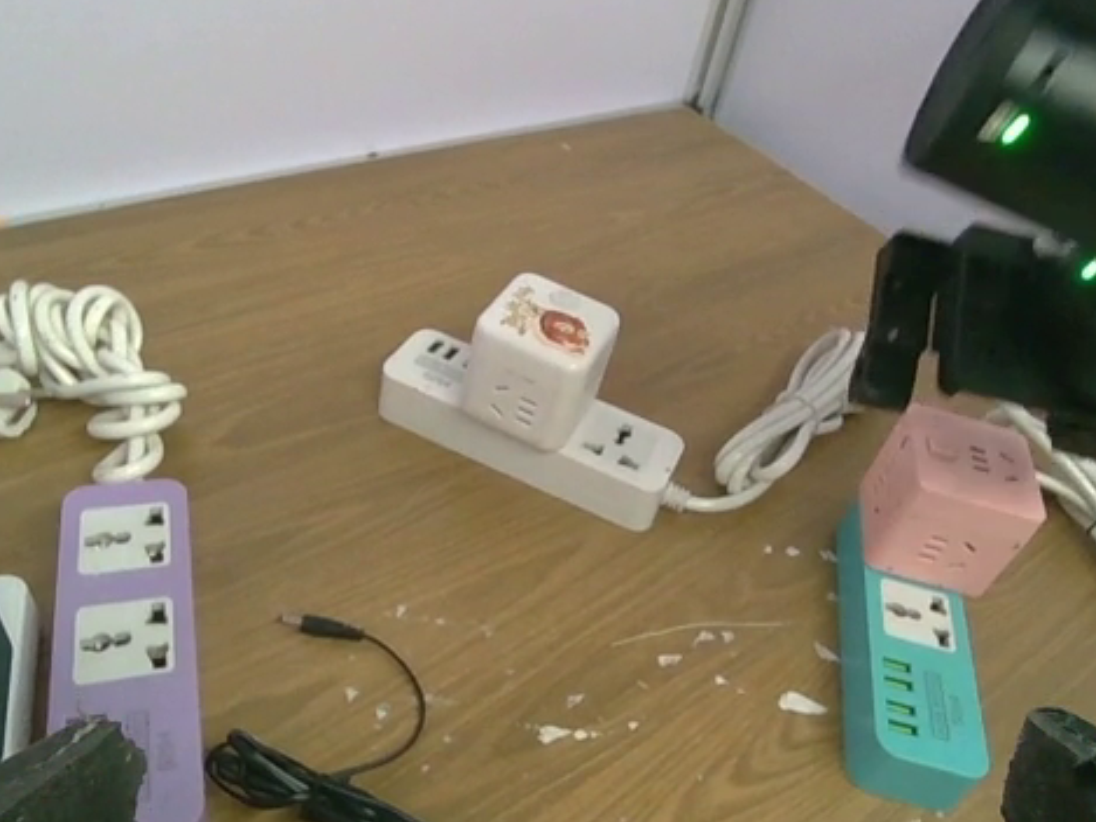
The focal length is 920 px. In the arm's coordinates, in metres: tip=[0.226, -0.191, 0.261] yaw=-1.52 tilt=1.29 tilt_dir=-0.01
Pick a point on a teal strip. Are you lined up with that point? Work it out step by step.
Teal strip: pixel (917, 680)
Spot straight below the gripper: below the image
Gap right in the image ≈ 0.200 m
Gap up in the image ≈ 0.176 m
Image right, in the arm's axes = (cos(yaw), sin(yaw)) = (cos(-1.52), sin(-1.52)) = (0.051, -0.999)
Image up, in the arm's axes = (-sin(yaw), cos(yaw)) = (0.999, 0.051)
Move = gap right * image right + gap up * image up = 0.200 * (0.051, -0.999) + 0.176 * (0.999, 0.051) = (0.186, -0.191) m
Target = tip + move = (0.226, -0.191) + (0.186, -0.191) = (0.412, -0.382) m
Length of the move = sqrt(0.186^2 + (-0.191)^2) = 0.267 m
Lined up (within 0.02 m)? 0.267 >= 0.02, so no
